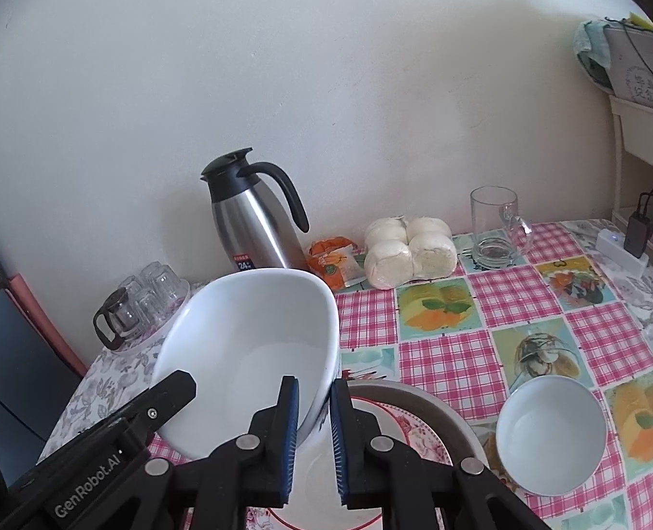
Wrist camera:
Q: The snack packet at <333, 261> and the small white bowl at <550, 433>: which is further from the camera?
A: snack packet
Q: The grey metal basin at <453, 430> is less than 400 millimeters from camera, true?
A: Yep
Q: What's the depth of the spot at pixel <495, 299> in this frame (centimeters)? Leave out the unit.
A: 37
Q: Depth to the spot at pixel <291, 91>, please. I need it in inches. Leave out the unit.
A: 19
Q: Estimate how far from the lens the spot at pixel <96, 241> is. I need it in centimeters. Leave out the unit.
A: 72
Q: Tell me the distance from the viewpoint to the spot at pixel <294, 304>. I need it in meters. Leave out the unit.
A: 0.17
